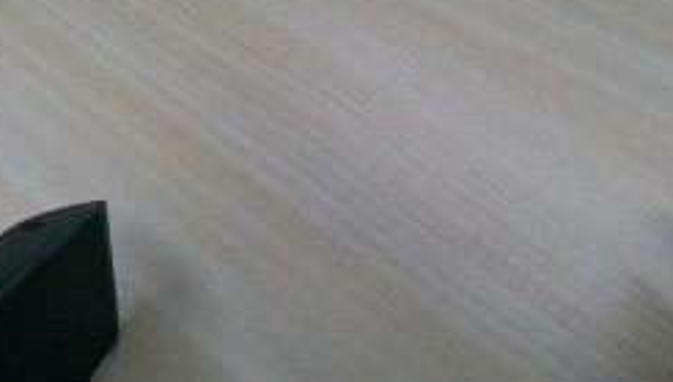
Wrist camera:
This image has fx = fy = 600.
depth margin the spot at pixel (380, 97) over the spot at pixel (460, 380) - 0.023m
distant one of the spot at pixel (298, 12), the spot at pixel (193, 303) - The spot at pixel (298, 12)
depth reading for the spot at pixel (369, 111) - 0.115m
